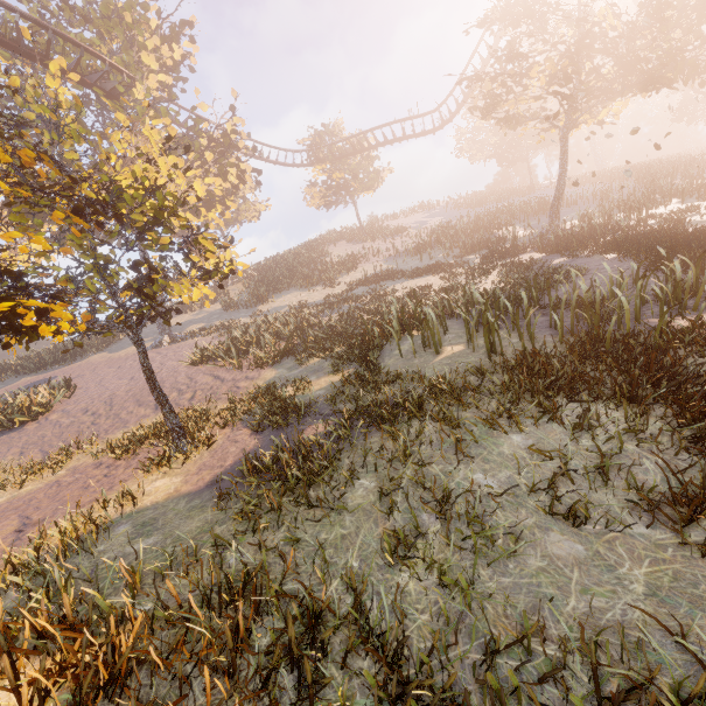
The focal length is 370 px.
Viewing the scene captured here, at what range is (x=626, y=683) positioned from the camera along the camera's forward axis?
243 cm

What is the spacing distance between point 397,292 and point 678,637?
1819 centimetres

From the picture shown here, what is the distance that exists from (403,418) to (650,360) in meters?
3.97

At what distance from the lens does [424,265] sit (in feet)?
78.3

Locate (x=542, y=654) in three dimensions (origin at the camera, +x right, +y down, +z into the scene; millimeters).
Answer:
(1357, 2165, 2705)

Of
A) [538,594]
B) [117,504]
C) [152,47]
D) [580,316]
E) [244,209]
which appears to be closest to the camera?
[538,594]

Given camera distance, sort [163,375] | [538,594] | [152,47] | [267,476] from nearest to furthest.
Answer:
1. [538,594]
2. [267,476]
3. [163,375]
4. [152,47]

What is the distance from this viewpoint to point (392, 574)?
3.50 meters

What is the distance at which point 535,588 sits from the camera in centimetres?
322

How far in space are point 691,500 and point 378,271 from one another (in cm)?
2391

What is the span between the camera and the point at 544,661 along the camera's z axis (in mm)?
2660

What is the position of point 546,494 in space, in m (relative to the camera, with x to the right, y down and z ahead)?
(2.15, 1.57, 4.18)

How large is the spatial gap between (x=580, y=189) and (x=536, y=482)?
4181 centimetres

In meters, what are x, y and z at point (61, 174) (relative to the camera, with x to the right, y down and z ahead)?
(-4.55, -2.78, 5.75)

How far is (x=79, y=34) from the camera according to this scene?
63.1 ft

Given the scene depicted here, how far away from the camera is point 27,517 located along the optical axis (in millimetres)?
6507

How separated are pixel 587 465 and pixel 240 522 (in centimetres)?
417

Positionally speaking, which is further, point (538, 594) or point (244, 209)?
point (244, 209)

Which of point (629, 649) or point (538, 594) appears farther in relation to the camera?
point (538, 594)

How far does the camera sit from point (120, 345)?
27.0 metres

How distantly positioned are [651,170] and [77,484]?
43.9m

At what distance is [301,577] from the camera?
3545 mm

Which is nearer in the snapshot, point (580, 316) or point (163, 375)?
point (580, 316)
